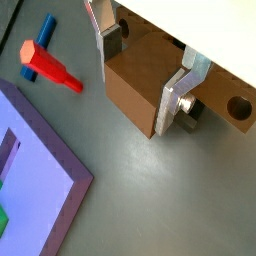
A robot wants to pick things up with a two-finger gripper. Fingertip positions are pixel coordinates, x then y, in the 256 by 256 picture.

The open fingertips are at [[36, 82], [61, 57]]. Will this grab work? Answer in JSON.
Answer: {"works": true}

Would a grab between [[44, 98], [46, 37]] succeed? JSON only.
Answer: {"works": true}

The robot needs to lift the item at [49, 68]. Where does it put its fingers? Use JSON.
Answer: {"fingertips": [[40, 87], [55, 45]]}

